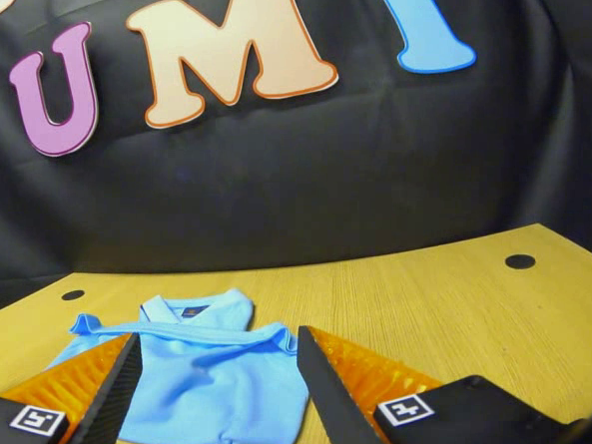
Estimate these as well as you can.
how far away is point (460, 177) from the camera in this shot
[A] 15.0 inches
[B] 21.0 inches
[B]
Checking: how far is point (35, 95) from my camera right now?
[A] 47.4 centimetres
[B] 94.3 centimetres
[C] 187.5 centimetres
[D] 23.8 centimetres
[A]
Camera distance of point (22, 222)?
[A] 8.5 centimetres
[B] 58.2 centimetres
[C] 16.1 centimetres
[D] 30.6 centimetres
[B]
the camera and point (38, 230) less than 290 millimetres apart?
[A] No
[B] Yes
[A]
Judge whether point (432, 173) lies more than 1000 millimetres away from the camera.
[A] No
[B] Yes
[A]
